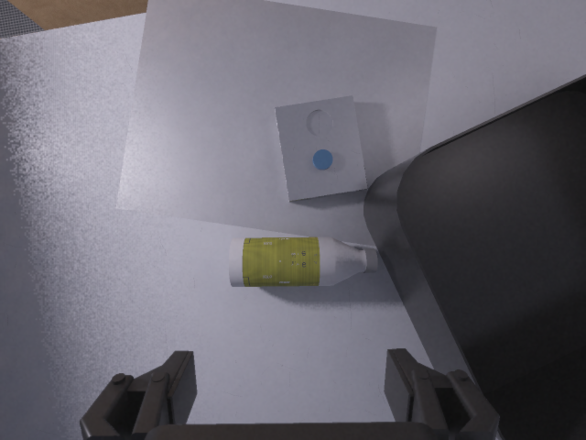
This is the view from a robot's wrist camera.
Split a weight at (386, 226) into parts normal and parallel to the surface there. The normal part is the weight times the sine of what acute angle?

0°

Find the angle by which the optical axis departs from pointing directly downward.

1°

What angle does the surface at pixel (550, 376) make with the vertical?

0°

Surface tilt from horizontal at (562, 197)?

0°

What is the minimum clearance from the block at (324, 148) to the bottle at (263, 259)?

4.5 cm

